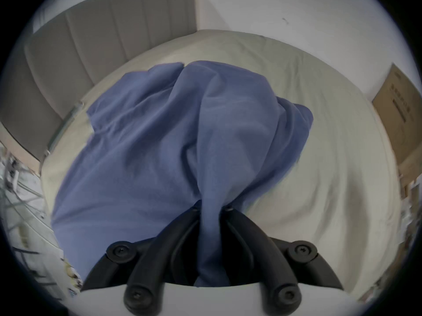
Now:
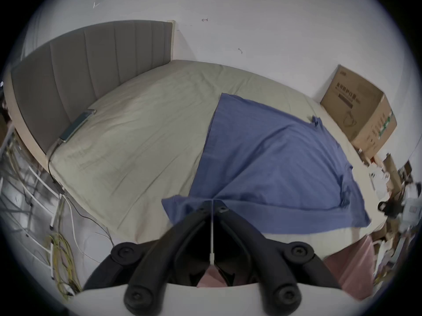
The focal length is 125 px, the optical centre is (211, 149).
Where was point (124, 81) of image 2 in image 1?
[132, 57]
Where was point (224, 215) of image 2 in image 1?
on the gripper
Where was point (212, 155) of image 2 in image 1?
hidden
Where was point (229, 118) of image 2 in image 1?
[305, 128]
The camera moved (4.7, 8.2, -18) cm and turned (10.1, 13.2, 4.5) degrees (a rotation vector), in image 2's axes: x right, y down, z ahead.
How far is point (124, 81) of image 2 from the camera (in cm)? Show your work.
Match in image 1: (132, 57)
Lens distortion: too large to triangulate
Depth ~ 49.1 cm
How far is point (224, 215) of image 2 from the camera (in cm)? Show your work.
Match in image 1: it moves with the camera, so can't triangulate
Depth ~ 8.0 cm
